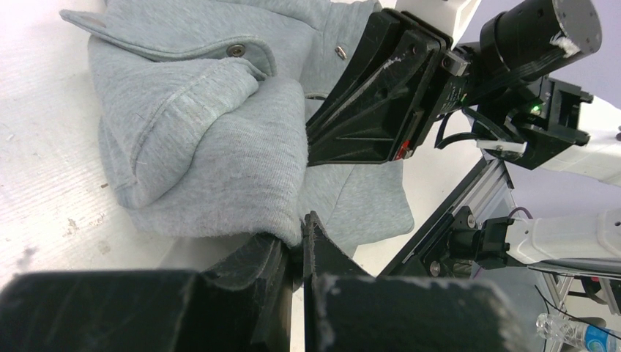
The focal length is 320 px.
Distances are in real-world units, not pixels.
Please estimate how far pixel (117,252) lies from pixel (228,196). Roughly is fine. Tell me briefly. Best guess: 28 cm.
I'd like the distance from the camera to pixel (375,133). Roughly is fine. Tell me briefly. Around 25 cm.
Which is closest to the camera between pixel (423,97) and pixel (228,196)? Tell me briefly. Should be pixel (228,196).
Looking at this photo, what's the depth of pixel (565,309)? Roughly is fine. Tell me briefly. Roughly 92 cm from the viewpoint.
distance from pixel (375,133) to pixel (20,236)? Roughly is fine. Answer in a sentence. It comes to 35 cm.
